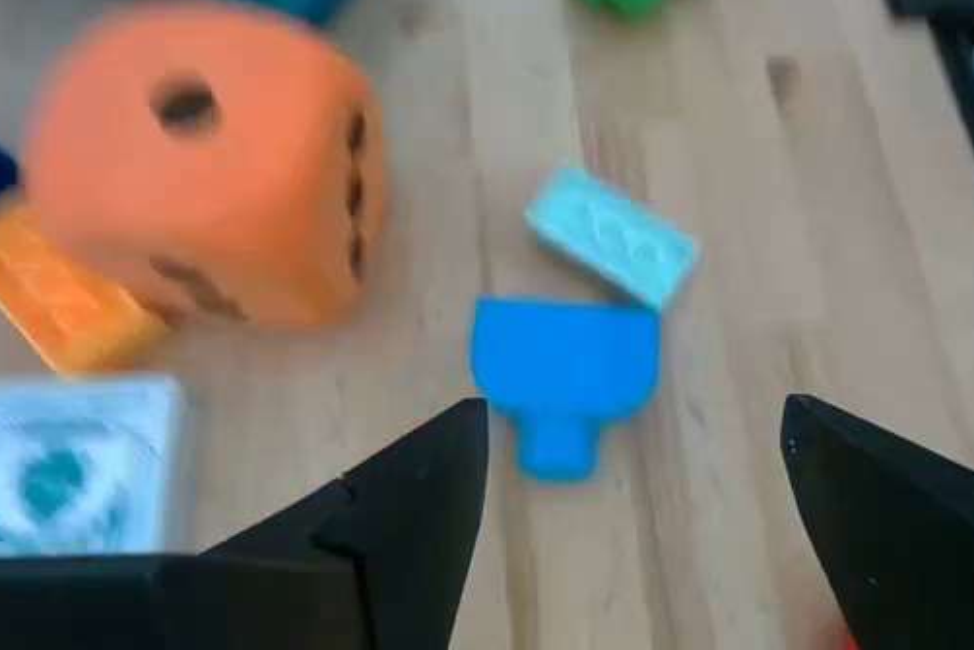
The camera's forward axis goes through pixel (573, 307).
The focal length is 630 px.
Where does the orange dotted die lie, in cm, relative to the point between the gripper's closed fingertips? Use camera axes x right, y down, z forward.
(-10.9, -6.0, 6.0)
